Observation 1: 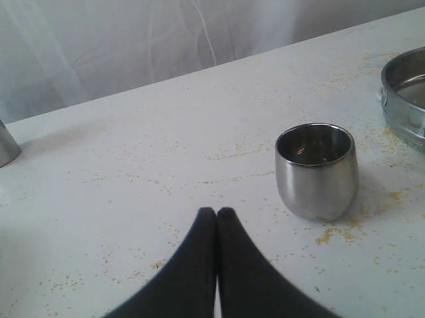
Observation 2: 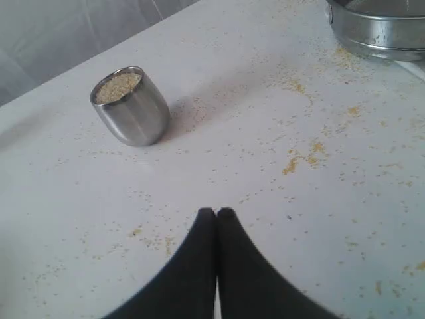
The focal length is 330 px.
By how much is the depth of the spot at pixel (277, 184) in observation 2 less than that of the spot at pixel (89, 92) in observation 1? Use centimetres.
51.9
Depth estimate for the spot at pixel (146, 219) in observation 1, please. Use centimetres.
36.9
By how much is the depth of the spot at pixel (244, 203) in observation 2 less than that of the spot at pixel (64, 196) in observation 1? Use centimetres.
15.6
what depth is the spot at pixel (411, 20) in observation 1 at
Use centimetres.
67.3
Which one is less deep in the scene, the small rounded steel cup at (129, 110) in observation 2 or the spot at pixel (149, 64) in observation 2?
small rounded steel cup at (129, 110) in observation 2
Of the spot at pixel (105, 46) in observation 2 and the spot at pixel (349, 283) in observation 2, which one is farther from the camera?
spot at pixel (105, 46) in observation 2
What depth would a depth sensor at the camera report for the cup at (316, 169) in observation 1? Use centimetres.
27.2
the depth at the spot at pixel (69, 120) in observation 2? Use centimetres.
51.7
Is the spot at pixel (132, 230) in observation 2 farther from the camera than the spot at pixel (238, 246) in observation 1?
yes
